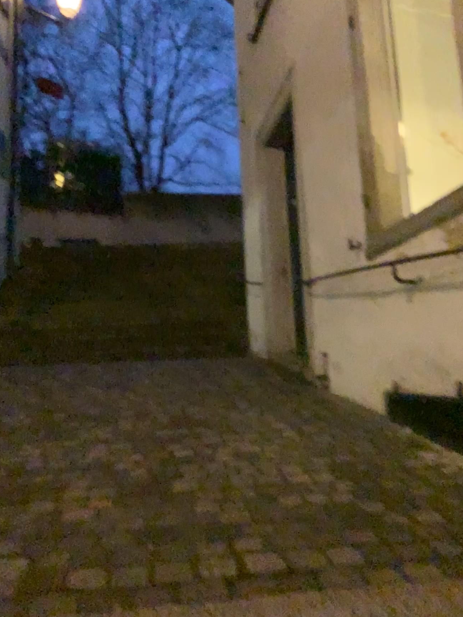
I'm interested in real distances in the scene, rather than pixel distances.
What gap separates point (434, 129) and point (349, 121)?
1.76ft

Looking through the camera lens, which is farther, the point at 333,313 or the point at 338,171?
the point at 333,313

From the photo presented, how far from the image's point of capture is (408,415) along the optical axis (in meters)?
2.90

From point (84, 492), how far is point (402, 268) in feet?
6.12

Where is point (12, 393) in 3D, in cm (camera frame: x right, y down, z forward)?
(-172, 67, 455)

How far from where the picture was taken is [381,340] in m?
3.20

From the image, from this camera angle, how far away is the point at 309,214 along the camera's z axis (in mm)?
4396

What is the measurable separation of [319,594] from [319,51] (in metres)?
3.73

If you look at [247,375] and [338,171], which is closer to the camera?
[338,171]

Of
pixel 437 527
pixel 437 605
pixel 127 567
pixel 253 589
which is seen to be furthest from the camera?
pixel 437 527

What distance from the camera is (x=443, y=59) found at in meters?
3.55

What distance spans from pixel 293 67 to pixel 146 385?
2905mm

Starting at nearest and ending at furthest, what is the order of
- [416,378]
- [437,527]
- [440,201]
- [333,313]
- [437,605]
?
[437,605] < [437,527] < [440,201] < [416,378] < [333,313]

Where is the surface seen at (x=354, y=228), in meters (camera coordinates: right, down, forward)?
(0.79, -0.52, 3.67)

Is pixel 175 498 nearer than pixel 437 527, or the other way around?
pixel 437 527

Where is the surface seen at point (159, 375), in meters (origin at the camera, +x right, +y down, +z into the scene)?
(-0.62, 0.57, 4.98)

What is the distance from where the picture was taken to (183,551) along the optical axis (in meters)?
1.57

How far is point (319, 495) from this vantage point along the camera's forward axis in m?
1.98

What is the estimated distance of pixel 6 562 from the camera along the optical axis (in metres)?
1.55

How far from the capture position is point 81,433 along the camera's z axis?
2982 mm

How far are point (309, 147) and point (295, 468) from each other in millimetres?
2802

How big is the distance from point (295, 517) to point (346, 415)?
161 centimetres

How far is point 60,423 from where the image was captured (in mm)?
3276
